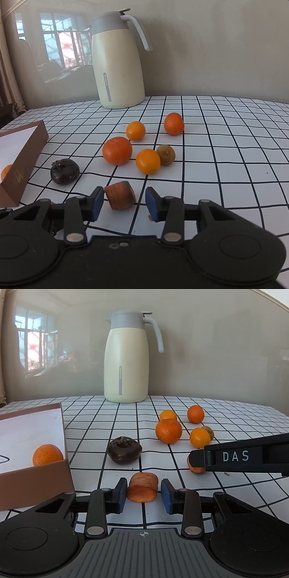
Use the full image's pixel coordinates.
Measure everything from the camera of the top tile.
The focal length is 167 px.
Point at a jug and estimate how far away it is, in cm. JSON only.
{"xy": [119, 67], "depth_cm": 37.0}
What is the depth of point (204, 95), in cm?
45.6
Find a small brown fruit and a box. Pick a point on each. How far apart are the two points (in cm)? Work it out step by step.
Small brown fruit: at (166, 154), depth ≈ 20.8 cm
Box: at (17, 177), depth ≈ 20.5 cm
Offset across the image ≈ 21.3 cm
Depth offset = 20.8 − 20.5 = 0.3 cm
Straight-line distance = √(offset across the image² + depth offset²) = √(21.3² + 0.3²) = 21.3 cm
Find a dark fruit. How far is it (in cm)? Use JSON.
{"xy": [65, 171], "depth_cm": 20.9}
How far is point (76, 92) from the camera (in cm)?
58.8
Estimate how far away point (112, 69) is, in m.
0.372
